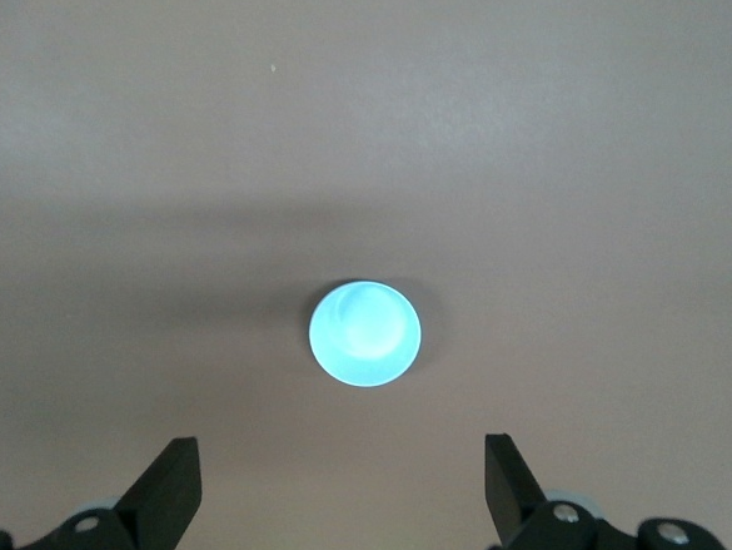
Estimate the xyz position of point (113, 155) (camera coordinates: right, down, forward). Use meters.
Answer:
(-0.271, -0.128, 0.519)

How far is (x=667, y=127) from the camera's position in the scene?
0.50 m

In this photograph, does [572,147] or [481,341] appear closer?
[572,147]

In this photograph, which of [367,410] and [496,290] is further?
[367,410]

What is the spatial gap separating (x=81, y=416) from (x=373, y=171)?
0.46m

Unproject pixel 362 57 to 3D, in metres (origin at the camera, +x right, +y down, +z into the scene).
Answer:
(-0.004, -0.222, 0.489)

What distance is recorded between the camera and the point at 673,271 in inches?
21.12

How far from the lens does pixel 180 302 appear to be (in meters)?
0.56

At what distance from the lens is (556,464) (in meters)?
0.60

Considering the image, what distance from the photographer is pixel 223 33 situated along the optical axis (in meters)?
0.49

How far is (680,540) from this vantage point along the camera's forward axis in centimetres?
9.1

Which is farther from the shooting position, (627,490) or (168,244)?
(627,490)

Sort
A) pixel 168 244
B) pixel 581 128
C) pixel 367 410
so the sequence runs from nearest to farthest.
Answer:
pixel 581 128
pixel 168 244
pixel 367 410

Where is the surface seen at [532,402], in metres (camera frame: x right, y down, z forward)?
(0.201, 0.154, 0.581)

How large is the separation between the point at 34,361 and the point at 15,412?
75mm

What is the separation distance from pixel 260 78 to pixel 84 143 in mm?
203

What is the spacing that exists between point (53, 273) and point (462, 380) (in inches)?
19.22

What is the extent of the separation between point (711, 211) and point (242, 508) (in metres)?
0.66

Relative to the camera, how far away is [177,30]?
486 mm

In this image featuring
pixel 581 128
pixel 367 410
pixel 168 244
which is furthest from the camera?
pixel 367 410

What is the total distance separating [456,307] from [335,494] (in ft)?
0.94

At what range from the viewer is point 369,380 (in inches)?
21.44

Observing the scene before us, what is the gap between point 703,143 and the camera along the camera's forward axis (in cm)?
50.1
